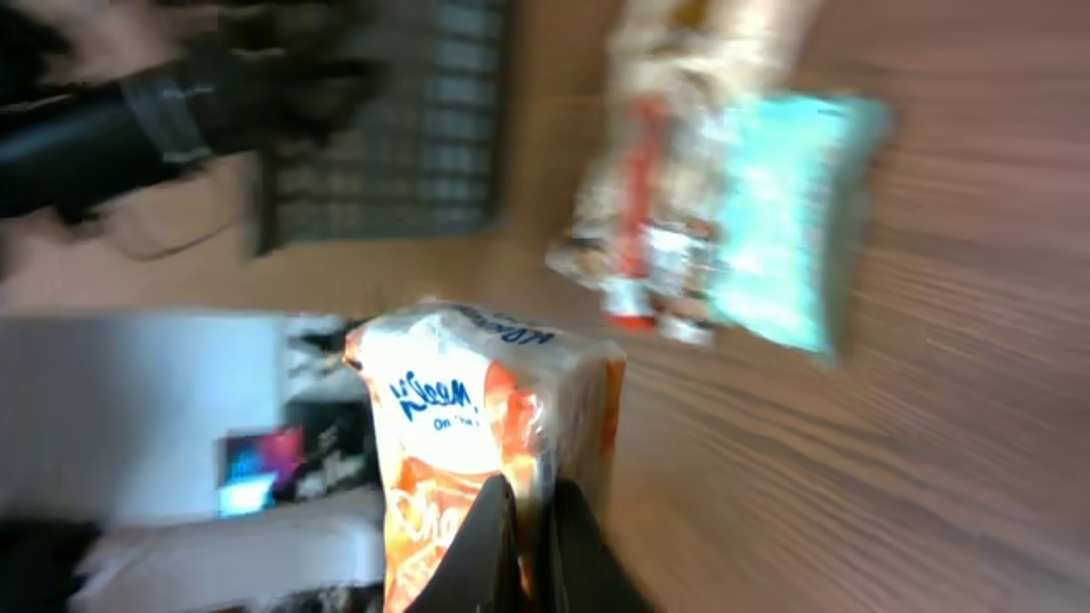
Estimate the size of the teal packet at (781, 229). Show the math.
True size ≈ 12.1 cm
Edges: (756, 335), (813, 98)
Size in the image = sqrt((813 - 756)^2 + (335 - 98)^2) = 244 px
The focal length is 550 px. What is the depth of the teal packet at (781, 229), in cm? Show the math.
Distance = focal length * true size / size in the image = 550 * 12.1 / 244 = 27.3 cm
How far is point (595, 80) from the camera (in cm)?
48.5
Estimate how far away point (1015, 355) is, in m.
0.202
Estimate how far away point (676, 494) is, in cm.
37.6
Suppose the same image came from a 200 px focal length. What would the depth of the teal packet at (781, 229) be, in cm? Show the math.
Distance = focal length * true size / size in the image = 200 * 12.1 / 244 = 9.9 cm
